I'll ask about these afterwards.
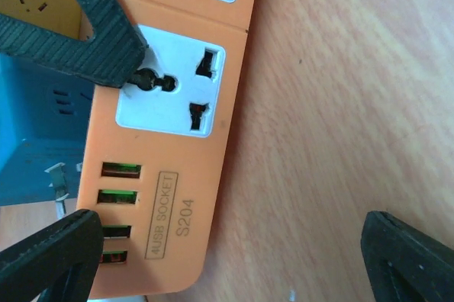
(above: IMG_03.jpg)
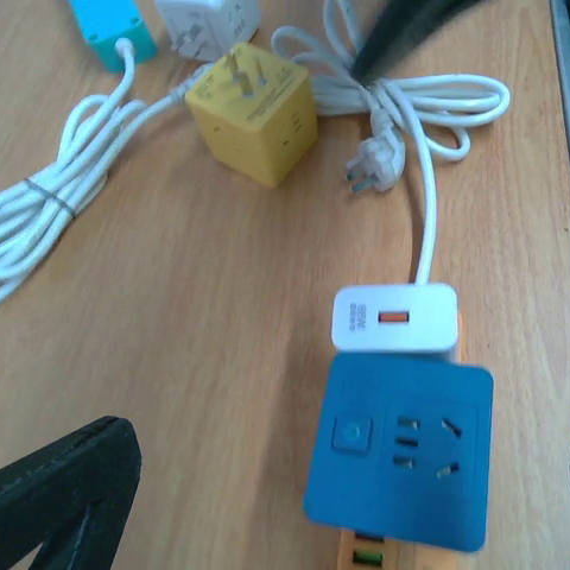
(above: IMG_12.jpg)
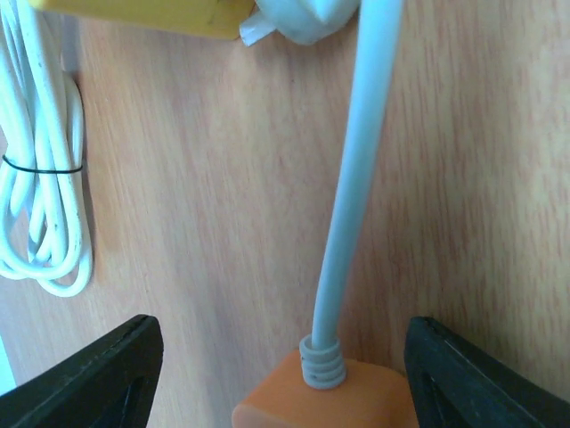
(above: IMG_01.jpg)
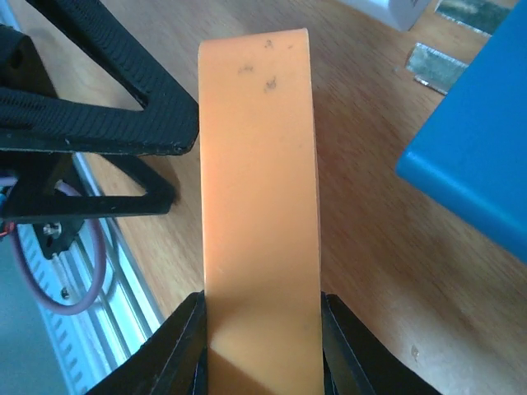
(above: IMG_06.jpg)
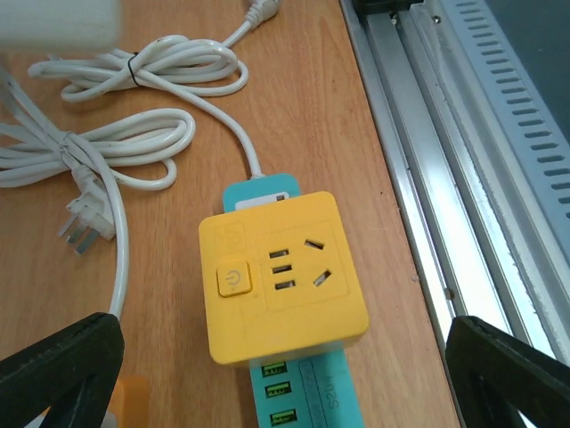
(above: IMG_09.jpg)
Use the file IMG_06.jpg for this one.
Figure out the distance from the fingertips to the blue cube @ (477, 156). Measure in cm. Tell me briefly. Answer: Approximately 6.9 centimeters.
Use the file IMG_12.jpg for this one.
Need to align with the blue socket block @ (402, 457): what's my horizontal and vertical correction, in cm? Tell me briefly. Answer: Go 1.5 centimeters right and 4.8 centimeters down.
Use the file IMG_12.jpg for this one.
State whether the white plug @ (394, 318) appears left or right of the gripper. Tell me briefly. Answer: Looks like right.
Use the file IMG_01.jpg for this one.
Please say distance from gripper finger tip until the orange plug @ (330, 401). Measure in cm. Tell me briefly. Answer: roughly 2.2 centimeters
